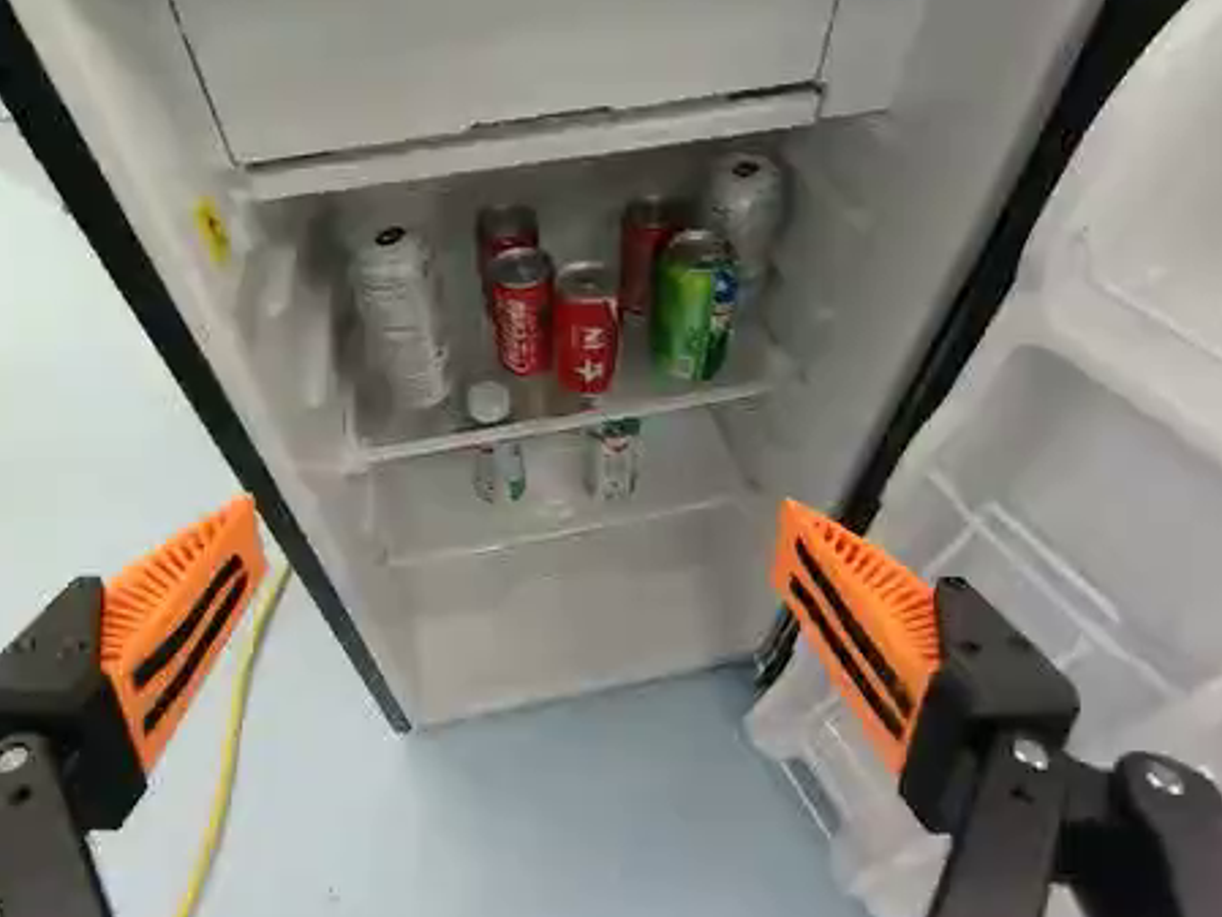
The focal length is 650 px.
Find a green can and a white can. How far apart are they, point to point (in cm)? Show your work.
Green can: at (695, 268), depth ≈ 48.7 cm
White can: at (393, 268), depth ≈ 46.2 cm
Difference in the image plane ≈ 22.2 cm
Depth difference = 48.7 - 46.2 = 2.5 cm
Distance = √(difference in the image plane² + depth difference²) = √(22.2² + 2.5²) = 22.3 cm
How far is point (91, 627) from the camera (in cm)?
12.1
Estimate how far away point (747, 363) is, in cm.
57.7
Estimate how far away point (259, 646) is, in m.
0.821
